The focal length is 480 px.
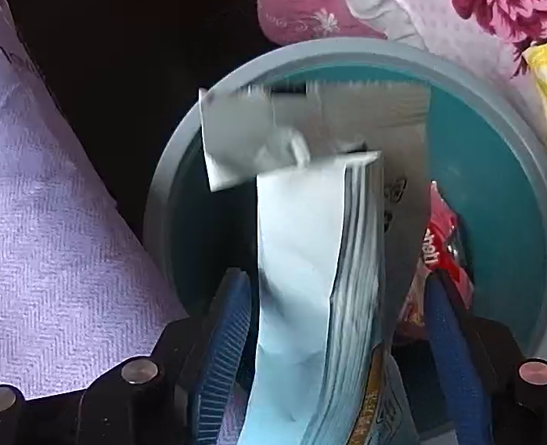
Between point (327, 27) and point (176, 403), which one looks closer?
point (176, 403)

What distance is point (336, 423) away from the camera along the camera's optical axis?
11.8 cm

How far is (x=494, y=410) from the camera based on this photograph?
7.1 cm

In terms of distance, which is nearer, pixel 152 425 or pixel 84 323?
pixel 152 425

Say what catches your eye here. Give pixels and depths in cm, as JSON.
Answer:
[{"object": "round teal bin", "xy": [504, 164], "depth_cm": 27.9}, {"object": "pale blue pouch", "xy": [316, 328], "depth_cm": 11.7}]

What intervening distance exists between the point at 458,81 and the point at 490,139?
0.144 ft

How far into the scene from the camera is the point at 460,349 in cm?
9.0

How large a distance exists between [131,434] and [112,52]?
2.835 feet

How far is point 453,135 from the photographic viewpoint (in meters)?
0.302

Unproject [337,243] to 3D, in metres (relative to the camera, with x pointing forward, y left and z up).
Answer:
(0.109, -0.015, -0.005)

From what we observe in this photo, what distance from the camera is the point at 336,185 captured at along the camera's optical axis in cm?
10.7

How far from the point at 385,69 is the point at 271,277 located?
202 millimetres

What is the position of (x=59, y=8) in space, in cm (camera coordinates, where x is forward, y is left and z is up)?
(82.8, 44.4, 40.9)

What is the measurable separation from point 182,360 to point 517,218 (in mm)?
262

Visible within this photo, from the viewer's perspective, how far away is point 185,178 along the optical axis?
0.246 meters

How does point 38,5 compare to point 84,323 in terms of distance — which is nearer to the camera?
point 84,323

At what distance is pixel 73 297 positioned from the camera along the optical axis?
16.5 centimetres

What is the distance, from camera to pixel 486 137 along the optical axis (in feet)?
0.923
